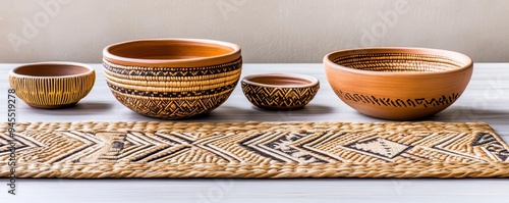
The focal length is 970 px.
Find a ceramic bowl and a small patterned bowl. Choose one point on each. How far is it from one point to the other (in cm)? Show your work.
Ceramic bowl: pixel (398, 81), depth ~ 131.2 cm
Small patterned bowl: pixel (52, 84), depth ~ 138.2 cm
Gap in the image plane ~ 48.4 cm
Depth gap = 138.2 - 131.2 = 7.0 cm
Straight-line distance = sqrt(gap in the image plane**2 + depth gap**2) = sqrt(48.4**2 + 7.0**2) = 48.9 cm
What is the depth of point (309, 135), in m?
1.27
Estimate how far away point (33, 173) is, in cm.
114.0
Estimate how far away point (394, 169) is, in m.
1.15
